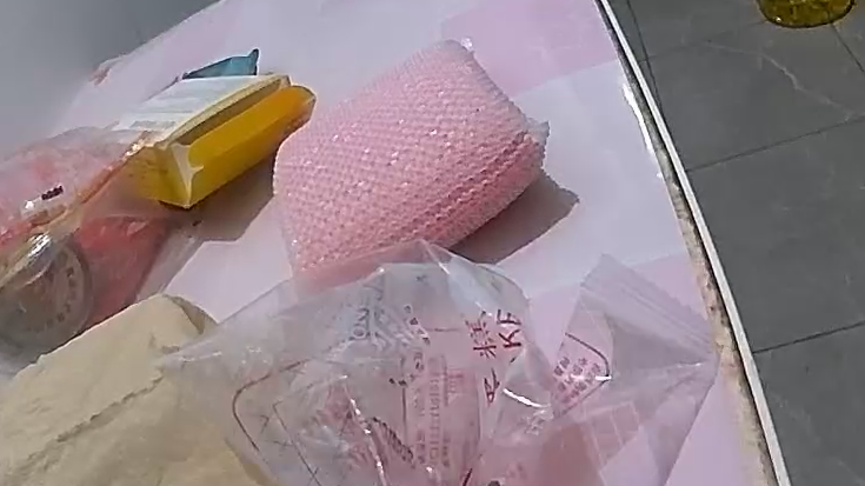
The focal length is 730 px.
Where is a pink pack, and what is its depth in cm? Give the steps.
Location: (426, 152)
Edge pixels: (286, 234), (513, 104)
Size in pixels = √((513 - 286)² + (234 - 104)²) = 262 px
Physical size ≈ 8.0 cm
Distance = focal length × physical size / size in pixels = 730 × 8.0 / 262 = 22.3 cm
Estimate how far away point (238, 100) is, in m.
0.31
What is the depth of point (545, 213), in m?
0.20
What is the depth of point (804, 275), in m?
0.68
